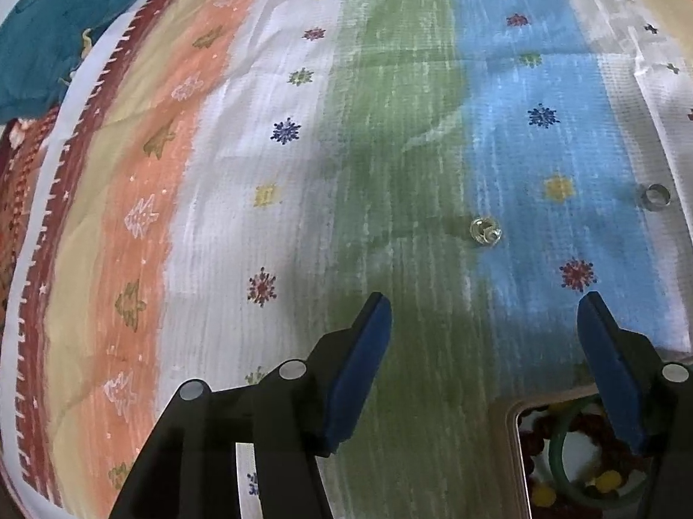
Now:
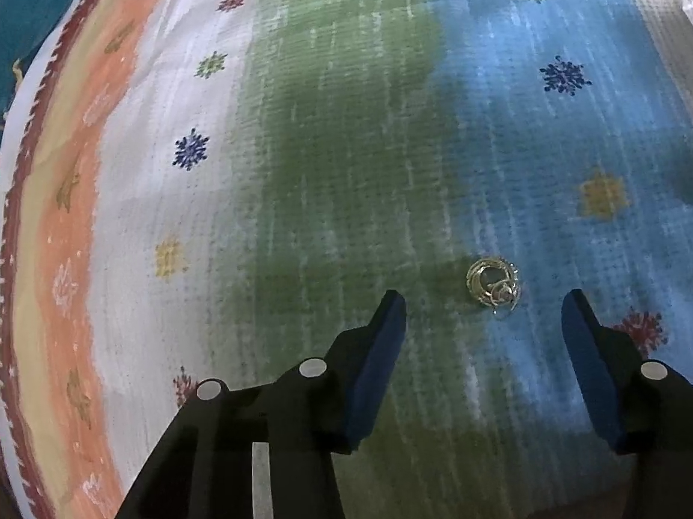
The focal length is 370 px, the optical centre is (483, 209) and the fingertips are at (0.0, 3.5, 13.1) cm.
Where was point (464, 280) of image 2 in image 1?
[468, 228]
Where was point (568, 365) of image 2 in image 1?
[529, 286]
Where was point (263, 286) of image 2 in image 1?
[339, 218]
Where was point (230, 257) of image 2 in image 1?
[317, 199]
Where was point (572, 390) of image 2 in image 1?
[531, 302]
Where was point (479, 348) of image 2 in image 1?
[473, 267]
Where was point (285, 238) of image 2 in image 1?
[356, 193]
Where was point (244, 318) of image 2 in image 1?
[323, 235]
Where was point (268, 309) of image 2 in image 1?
[340, 232]
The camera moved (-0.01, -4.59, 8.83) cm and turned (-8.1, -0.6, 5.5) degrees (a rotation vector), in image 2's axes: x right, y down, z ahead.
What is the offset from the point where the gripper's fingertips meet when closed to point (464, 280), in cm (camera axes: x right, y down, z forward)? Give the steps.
Same point in image 1: (468, 228)
Lens distortion: small
Corrected for the turn = (468, 228) rotated by (8.1, 0.6, -5.5) degrees = (471, 177)
Parallax in y = 177 − 280 = -103 px
Pixels from centre = 177 − 209 = -32 px
Depth = (focal length × move down − pixels from centre × move ahead) / parallax = (370 × (-4.59) − (-32) × 8.83) / (-103) = (-1698.3 − (-282.56)) / (-103) = -1415.74 / (-103) = 13.7 cm
Right of the camera = (x − centre x) × depth / focal length = (464 − 483) × 13.7 / 370 = -0.7 cm
Down from the camera = (y − centre y) × depth / focal length = (280 − 209) × 13.7 / 370 = 2.6 cm
From the fingertips = (right, down, depth) − fingertips = (-0.7, 2.6, 13.7) − (0.0, 3.5, 13.1) = (-0.7, -0.9, 0.6) cm
Is that point where the fingertips would close? maybe
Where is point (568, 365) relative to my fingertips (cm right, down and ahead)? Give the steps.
Same point in image 1: (529, 286)
Lens distortion: too large to triangulate
Depth ≈ 12.5 cm
Right of the camera ≈ 3.1 cm
Down from the camera ≈ 5.7 cm
From the fingertips = (right, down, depth) − fingertips = (3.1, 5.7, 12.5) − (0.0, 3.5, 13.1) = (3.1, 2.2, -0.6) cm
Is that point where the fingertips would close? no
